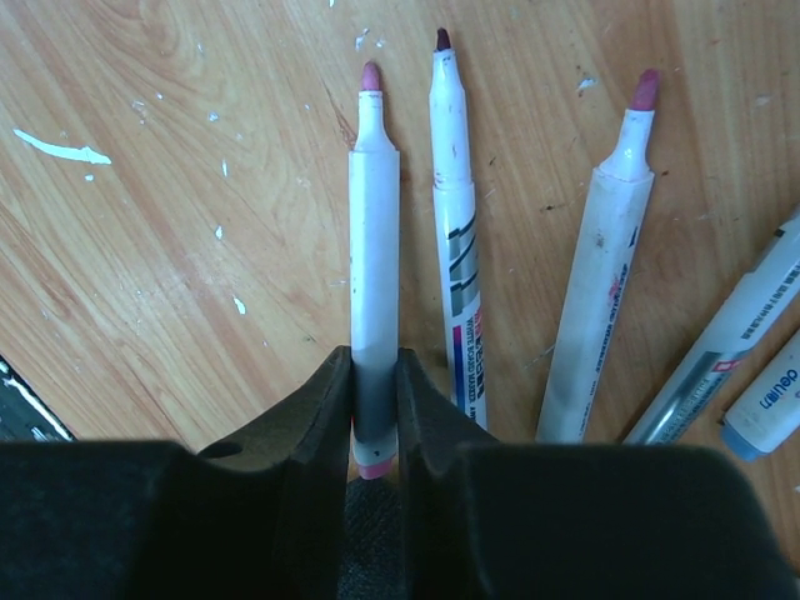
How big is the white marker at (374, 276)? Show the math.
True size ≈ 11.3 cm
Endpoints: (374, 64), (374, 478)
Size in pixels = 478 - 64 = 414 px
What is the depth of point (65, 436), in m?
0.239
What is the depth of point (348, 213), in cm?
13.4
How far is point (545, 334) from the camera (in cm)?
13.6
